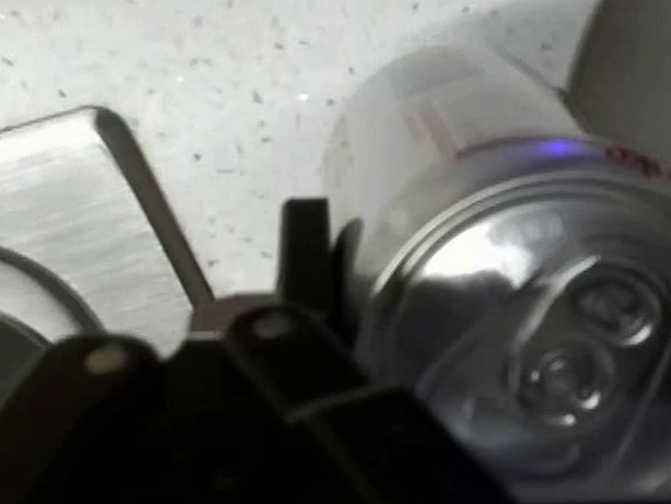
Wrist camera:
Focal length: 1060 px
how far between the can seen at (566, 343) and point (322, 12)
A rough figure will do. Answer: 0.15 m.
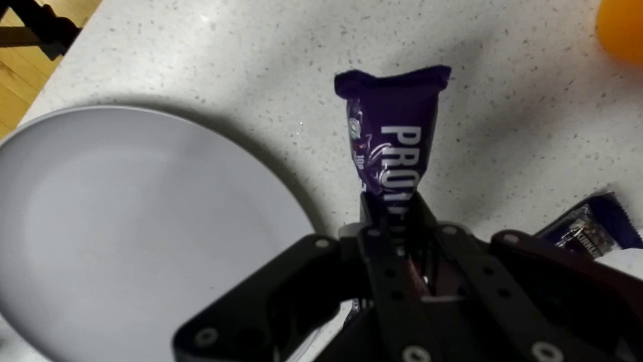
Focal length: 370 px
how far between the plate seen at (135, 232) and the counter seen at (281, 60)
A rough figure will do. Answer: 0.17 m.
